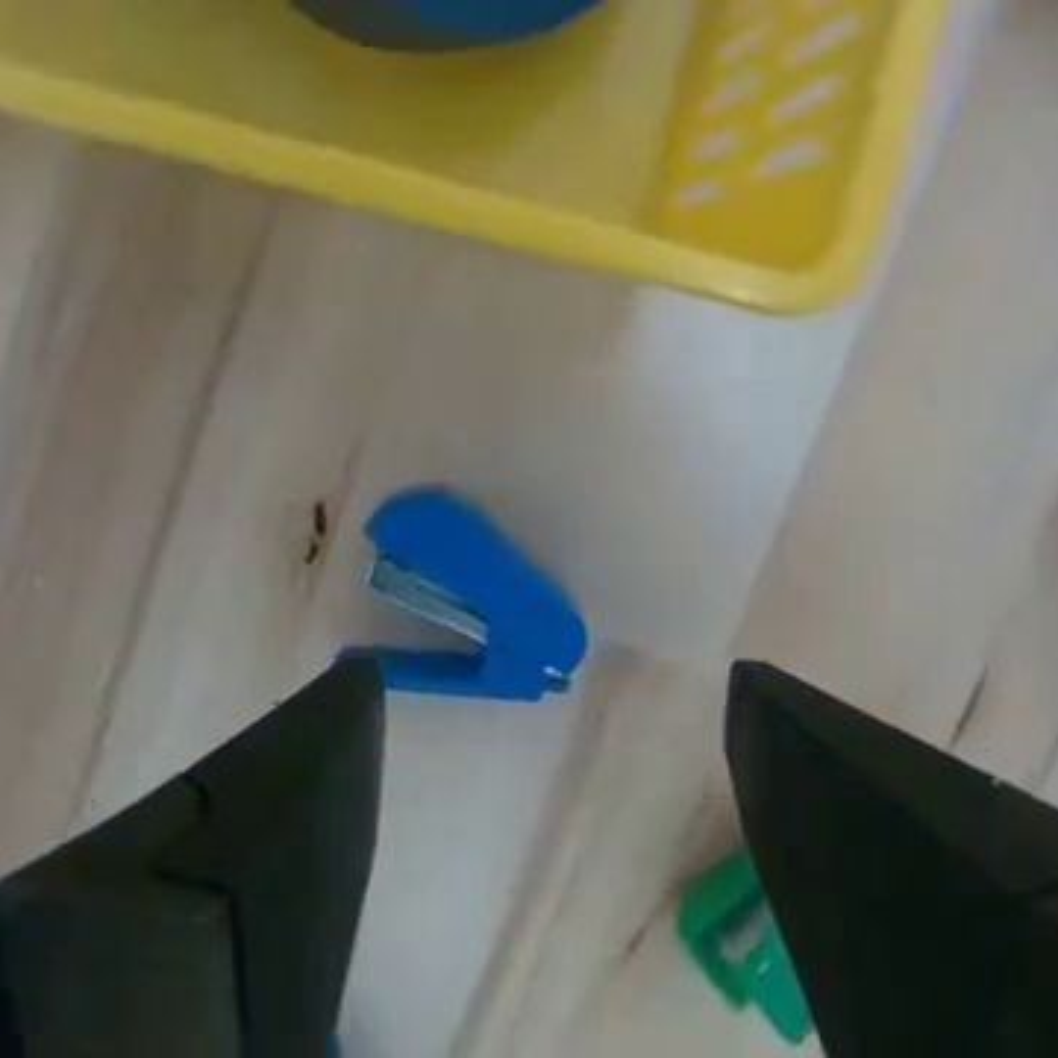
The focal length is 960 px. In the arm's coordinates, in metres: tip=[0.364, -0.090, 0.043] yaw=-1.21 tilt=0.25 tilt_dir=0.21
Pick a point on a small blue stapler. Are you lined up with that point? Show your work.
Small blue stapler: at (474, 598)
Where the gripper would land: (526, 626)
Offset right in the picture ~ -0.008 m
Offset up in the picture ~ 0.004 m
Picture right, in the arm's axes = (cos(yaw), sin(yaw)) = (cos(-1.21), sin(-1.21)) = (0.353, -0.936)
Picture up, in the arm's axes = (-sin(yaw), cos(yaw)) = (0.936, 0.353)
Move = offset right * picture right + offset up * picture up = -0.008 * (0.353, -0.936) + 0.004 * (0.936, 0.353) = (0.001, 0.009) m
New position = tip + move = (0.364, -0.090) + (0.001, 0.009) = (0.365, -0.081) m
Distance to move = sqrt(0.001**2 + 0.009**2) = 0.009 m
Lined up (within 0.02 m)? 0.009 < 0.02, so yes
